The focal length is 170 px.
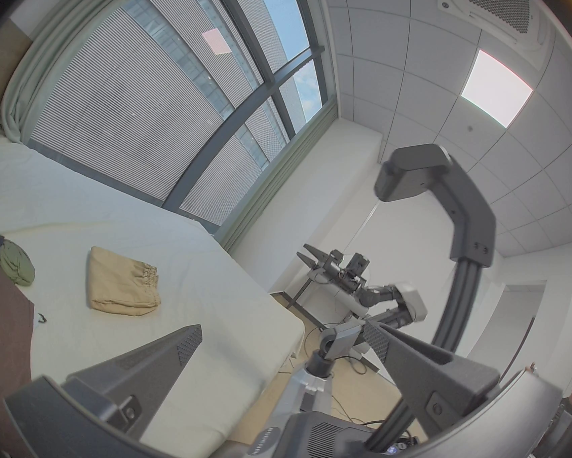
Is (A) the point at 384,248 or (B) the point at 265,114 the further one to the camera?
(A) the point at 384,248

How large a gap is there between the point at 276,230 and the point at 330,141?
1564 millimetres

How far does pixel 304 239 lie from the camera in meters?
2.23

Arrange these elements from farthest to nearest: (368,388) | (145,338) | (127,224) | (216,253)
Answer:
1. (368,388)
2. (216,253)
3. (127,224)
4. (145,338)

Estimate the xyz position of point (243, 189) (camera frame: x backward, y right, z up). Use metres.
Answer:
(-2.150, -0.533, 0.507)

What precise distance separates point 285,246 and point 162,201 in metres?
1.52

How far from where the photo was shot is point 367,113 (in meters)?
2.12

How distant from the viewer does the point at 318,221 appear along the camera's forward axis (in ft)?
7.37

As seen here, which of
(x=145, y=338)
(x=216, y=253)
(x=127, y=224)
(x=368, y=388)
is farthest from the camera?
(x=368, y=388)

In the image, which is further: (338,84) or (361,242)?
(361,242)

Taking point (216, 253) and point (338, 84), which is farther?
point (338, 84)

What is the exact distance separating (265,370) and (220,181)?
1755mm

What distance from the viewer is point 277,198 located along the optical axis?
2.43 m

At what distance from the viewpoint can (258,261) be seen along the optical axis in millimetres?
2292

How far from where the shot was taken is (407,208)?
99.97 inches

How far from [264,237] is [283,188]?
29.14 inches

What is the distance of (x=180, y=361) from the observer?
0.200 feet

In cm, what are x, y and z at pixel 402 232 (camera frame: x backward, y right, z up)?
(-248.3, 184.8, -3.4)

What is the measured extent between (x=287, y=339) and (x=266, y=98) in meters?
2.02

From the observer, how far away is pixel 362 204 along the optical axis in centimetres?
277.7

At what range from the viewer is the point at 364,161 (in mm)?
2284

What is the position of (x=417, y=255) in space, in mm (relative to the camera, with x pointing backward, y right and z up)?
(-2338, 2062, -385)

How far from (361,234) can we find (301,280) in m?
1.22
